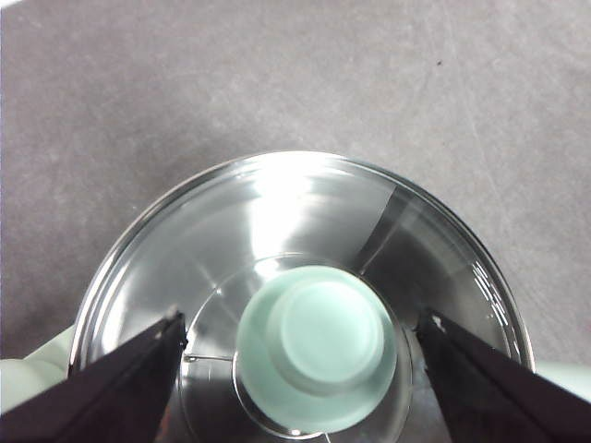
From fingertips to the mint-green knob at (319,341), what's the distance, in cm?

1.5 centimeters.

